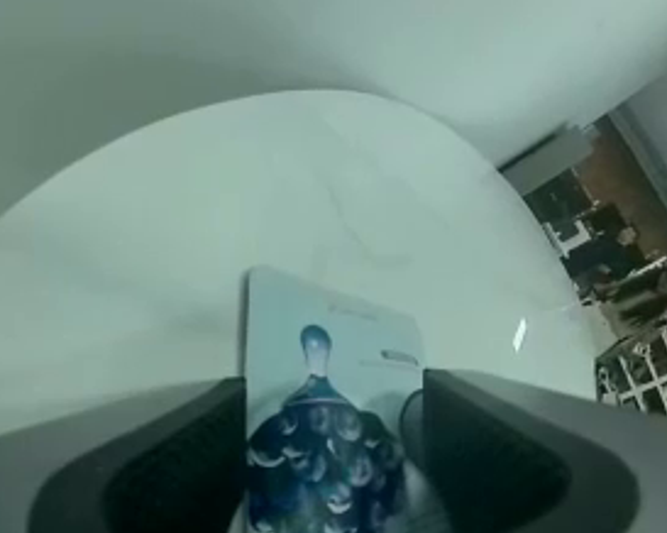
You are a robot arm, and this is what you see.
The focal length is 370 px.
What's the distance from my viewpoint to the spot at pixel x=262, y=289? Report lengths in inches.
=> approx. 5.4 inches
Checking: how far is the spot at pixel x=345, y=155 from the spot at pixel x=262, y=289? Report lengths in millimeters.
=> approx. 136 millimeters
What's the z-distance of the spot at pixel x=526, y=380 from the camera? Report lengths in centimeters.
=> approx. 31.3 centimeters
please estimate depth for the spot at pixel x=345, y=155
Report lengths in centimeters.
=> approx. 23.9 centimeters
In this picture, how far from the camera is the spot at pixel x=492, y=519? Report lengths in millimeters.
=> approx. 71 millimeters
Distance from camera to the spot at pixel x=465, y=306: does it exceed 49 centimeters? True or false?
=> false
